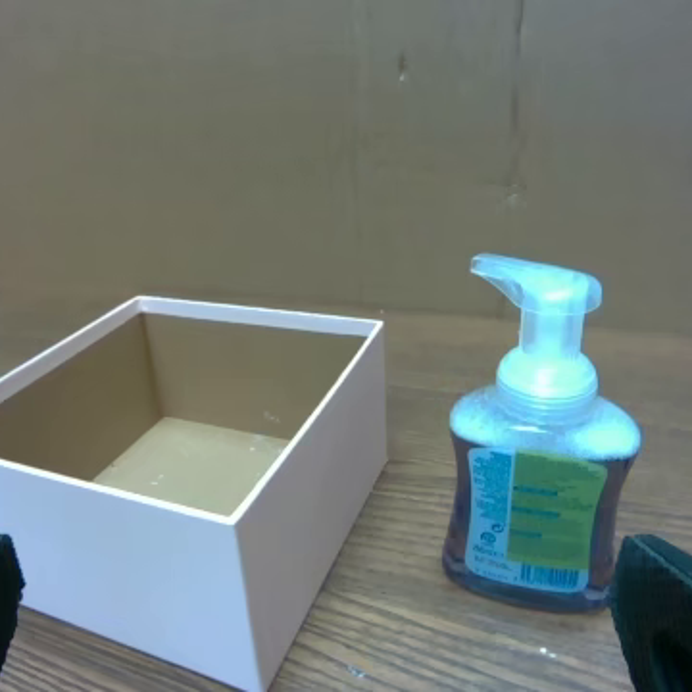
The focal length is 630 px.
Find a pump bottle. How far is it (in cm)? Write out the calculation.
Pixel: (544, 439)
Endpoints: (449, 422), (636, 449)
Apparent size = √((636 - 449)² + (449 - 422)²) = 189 px
True size ≈ 7.9 cm
Distance = focal length · true size / apparent size = 630 · 7.9 / 189 = 26.3 cm
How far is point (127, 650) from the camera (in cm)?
30.4
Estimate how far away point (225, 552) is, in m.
0.24
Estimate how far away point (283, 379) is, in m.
0.43
